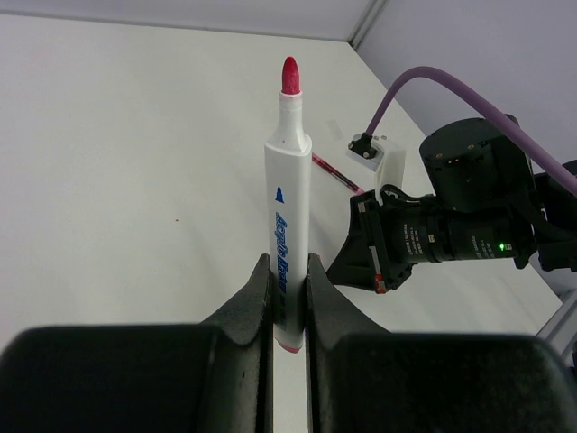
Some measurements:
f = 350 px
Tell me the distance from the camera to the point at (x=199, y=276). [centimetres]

36.9 centimeters

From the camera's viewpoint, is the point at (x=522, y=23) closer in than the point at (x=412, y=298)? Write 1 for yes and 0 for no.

0

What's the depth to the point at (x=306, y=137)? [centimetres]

8.9 centimeters

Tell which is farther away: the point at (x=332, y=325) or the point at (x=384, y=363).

The point at (x=332, y=325)

